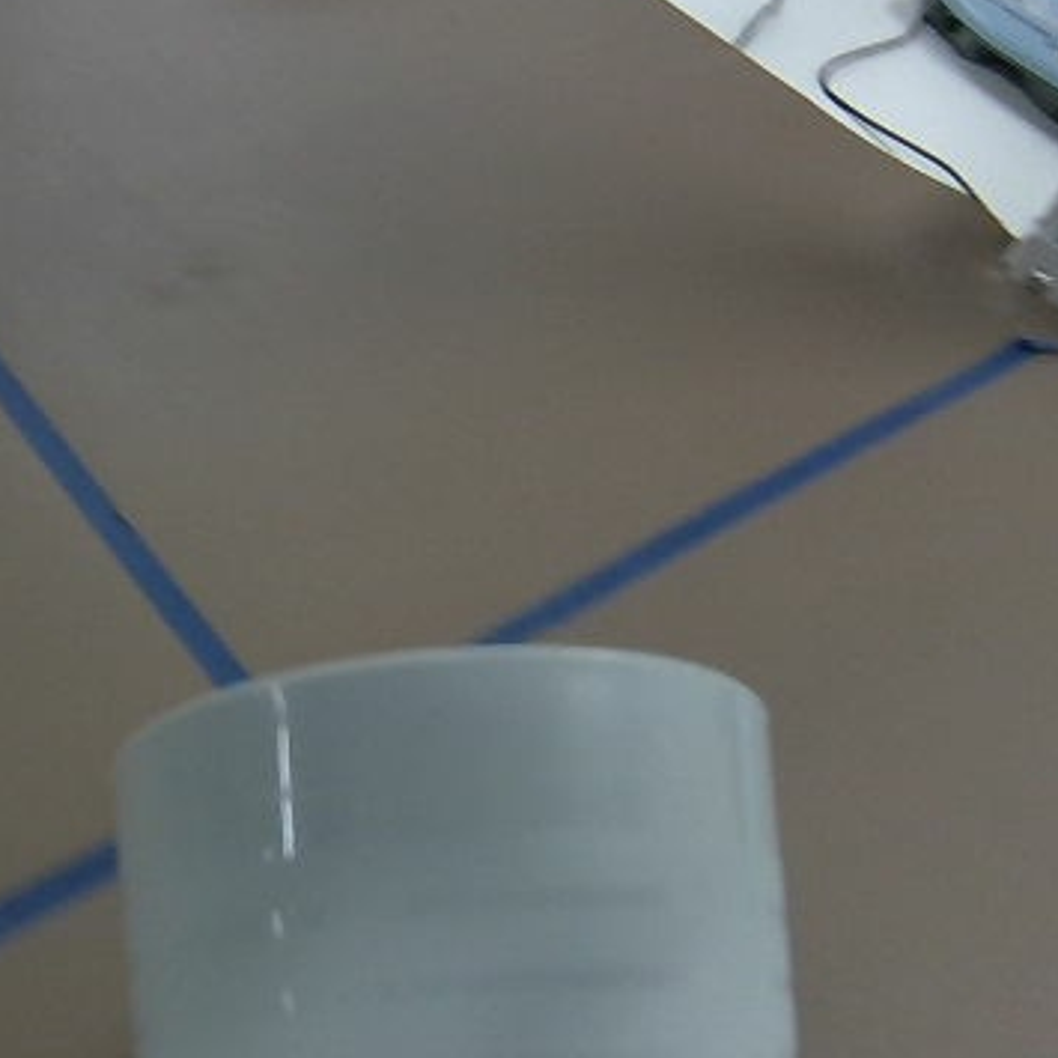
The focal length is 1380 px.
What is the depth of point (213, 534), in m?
0.384
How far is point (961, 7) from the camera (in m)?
0.840
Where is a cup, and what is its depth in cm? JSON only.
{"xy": [457, 895], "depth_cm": 10.8}
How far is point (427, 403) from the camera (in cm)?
43.3
